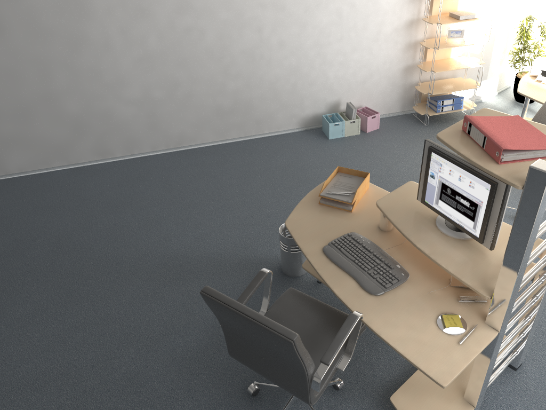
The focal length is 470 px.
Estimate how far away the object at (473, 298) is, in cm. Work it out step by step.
Endpoints: (458, 299), (488, 298)
Actual size ≈ 14.4 cm
Size in pixels = sqrt((488 - 458)^2 + (299 - 298)^2) = 30 px
Distance = focal length * actual size / size in pixels = 470 * 14.4 / 30 = 225.6 cm
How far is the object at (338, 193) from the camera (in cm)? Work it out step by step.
Endpoints: (326, 193), (353, 193)
Actual size ≈ 17.4 cm
Size in pixels = 353 - 326 = 27 px
Distance = focal length * actual size / size in pixels = 470 * 17.4 / 27 = 302.9 cm
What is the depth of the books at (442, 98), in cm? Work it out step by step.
Endpoints: (429, 101), (463, 99)
Actual size ≈ 39.2 cm
Size in pixels = sqrt((463 - 429)^2 + (101 - 99)^2) = 34 px
Distance = focal length * actual size / size in pixels = 470 * 39.2 / 34 = 541.9 cm
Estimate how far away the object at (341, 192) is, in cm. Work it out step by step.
Endpoints: (328, 192), (354, 192)
Actual size ≈ 16.7 cm
Size in pixels = 354 - 328 = 26 px
Distance = focal length * actual size / size in pixels = 470 * 16.7 / 26 = 301.9 cm
